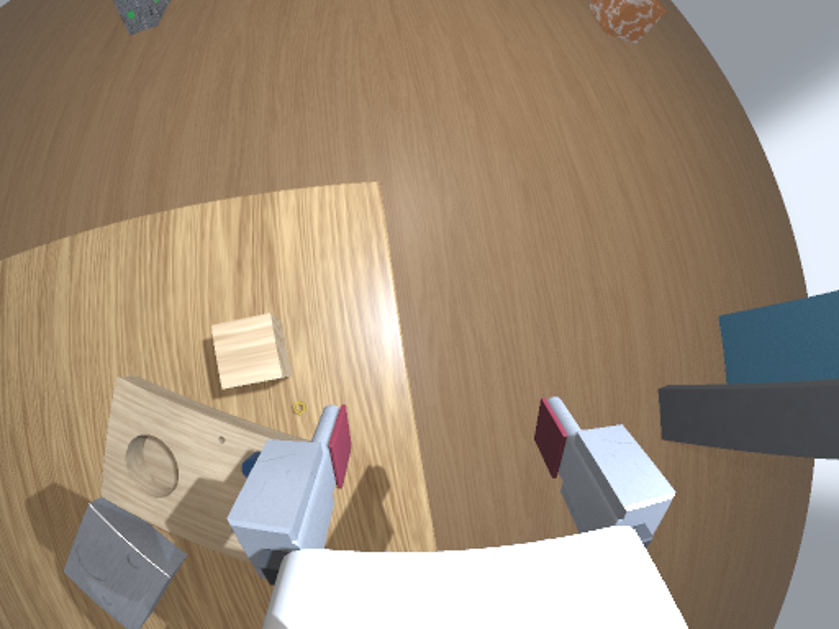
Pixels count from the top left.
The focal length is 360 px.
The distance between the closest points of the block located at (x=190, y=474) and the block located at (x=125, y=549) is 11 mm.
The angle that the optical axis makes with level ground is 75 deg.
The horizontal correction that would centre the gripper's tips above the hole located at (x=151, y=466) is 213 mm.
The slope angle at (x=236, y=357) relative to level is 0 deg.
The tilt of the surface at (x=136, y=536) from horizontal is 89 deg.
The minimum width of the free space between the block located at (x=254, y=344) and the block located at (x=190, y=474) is 26 mm.
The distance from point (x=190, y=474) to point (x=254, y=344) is 121 mm.
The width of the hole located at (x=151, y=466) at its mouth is 54 mm.
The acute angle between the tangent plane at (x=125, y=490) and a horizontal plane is 1 deg.
